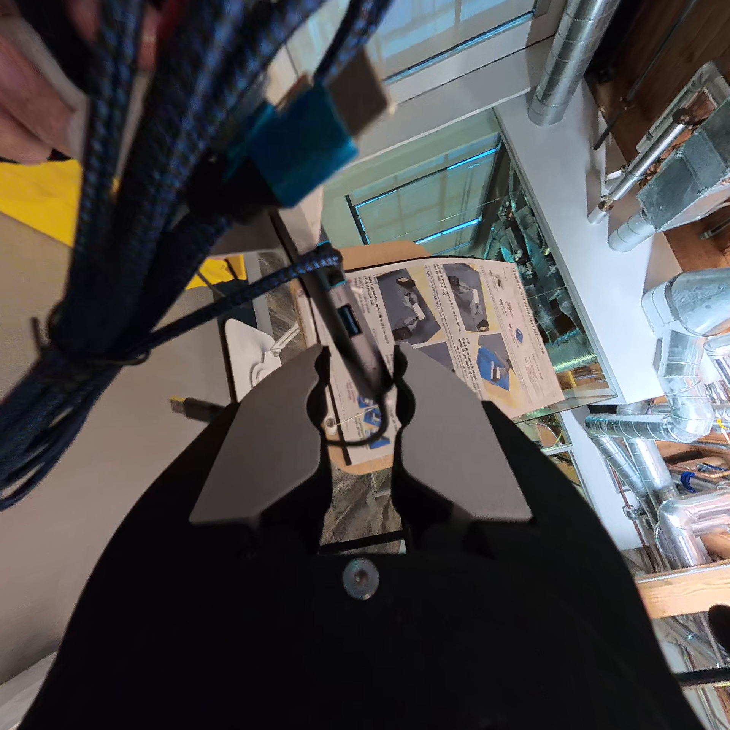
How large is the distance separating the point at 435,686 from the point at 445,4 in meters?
3.747

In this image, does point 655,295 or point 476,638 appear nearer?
point 476,638

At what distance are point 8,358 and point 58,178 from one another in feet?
0.435

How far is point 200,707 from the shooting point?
1.50 inches

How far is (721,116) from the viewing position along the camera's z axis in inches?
58.87

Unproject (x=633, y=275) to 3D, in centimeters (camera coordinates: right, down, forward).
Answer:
(215.6, -71.9, 245.8)

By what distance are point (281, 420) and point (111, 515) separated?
0.877 feet

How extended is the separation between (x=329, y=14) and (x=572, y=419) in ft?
14.855

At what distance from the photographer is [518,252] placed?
4.020 meters

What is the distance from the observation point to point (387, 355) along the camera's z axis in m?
0.460

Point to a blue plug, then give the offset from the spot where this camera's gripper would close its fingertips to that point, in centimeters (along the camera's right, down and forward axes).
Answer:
(304, 154), offset (-1.1, -3.8, -8.1)

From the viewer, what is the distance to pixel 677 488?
2900 millimetres

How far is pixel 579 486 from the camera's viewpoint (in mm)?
4054

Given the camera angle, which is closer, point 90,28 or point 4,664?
point 90,28

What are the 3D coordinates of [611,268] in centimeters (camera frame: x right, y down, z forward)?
(201.1, -78.7, 250.1)

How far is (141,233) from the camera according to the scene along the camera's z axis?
6.3 cm

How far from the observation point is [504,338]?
0.525 m

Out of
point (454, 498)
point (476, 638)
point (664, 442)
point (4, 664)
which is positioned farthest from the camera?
point (664, 442)
